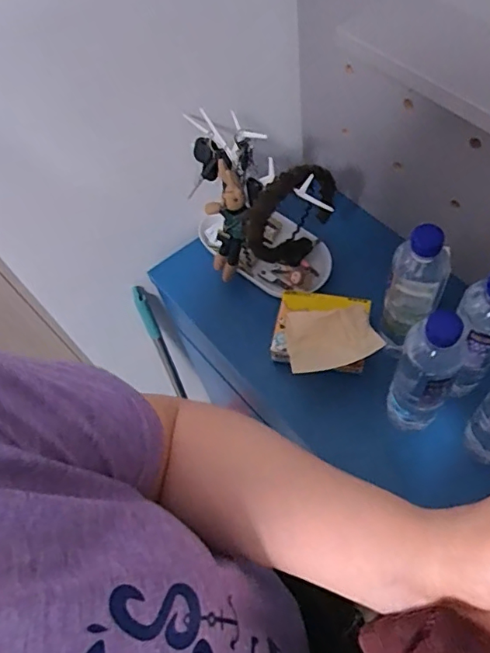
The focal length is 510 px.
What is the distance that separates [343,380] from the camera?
2.333 ft

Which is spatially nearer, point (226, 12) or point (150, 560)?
point (150, 560)

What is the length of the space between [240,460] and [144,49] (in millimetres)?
489

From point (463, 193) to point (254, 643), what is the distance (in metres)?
0.570

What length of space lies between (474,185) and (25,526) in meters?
0.613

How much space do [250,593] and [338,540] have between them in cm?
7.3

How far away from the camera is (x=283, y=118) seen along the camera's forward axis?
2.765ft

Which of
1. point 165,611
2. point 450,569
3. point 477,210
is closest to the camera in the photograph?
point 450,569

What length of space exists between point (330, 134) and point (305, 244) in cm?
18.2

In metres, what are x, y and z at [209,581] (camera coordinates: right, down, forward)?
(-0.017, 0.130, 0.264)

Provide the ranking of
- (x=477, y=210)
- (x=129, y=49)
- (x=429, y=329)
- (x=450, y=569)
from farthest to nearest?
(x=477, y=210) > (x=129, y=49) > (x=429, y=329) > (x=450, y=569)

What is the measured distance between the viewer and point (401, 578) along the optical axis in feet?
0.771

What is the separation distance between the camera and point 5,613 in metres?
0.191

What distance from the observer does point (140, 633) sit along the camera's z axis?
0.224m

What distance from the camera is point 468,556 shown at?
0.209m

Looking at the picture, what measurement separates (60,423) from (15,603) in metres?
0.095

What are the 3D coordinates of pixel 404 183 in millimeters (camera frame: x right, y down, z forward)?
(230, -206, 704)

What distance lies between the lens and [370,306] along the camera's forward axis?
684 millimetres

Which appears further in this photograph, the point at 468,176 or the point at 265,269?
the point at 265,269

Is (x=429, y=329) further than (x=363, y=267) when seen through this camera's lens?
No

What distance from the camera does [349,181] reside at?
81.3 cm

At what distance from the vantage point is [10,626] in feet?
0.627

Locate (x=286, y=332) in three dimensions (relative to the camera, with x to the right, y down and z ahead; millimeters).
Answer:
(58, 8, 682)
